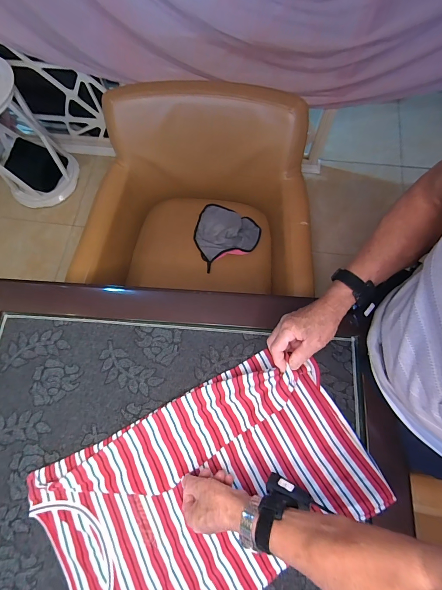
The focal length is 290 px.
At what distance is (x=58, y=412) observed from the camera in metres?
0.594

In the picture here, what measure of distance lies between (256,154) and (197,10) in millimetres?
555

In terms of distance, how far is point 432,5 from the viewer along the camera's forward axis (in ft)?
2.938

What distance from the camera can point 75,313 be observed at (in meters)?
0.652

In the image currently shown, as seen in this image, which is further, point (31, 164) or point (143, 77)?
point (31, 164)

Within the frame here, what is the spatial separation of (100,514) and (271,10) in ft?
4.703

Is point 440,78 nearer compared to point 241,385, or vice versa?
point 241,385

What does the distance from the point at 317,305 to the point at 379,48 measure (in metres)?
1.114

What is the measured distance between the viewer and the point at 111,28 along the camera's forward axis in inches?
40.64

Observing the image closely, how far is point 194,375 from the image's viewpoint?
0.604 meters

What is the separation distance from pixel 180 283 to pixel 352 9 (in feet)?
3.326

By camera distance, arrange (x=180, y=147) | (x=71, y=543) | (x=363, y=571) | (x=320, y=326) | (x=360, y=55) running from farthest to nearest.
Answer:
1. (x=360, y=55)
2. (x=180, y=147)
3. (x=71, y=543)
4. (x=320, y=326)
5. (x=363, y=571)

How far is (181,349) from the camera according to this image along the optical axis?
62.2 centimetres

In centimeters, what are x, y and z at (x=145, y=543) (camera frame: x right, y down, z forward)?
(-13.7, 45.3, 52.1)

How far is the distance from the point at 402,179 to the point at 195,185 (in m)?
1.170

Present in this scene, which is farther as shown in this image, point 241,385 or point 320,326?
point 241,385

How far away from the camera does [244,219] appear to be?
1038 millimetres

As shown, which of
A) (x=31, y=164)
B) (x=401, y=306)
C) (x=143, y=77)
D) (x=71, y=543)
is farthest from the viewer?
(x=31, y=164)

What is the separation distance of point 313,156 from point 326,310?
1.438 m

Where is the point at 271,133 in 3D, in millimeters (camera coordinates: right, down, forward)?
(138, -446, 788)

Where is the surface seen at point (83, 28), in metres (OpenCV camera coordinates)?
(-0.498, -0.966, 1.038)

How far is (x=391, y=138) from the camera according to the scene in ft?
5.225

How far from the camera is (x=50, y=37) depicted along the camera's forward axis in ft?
3.636
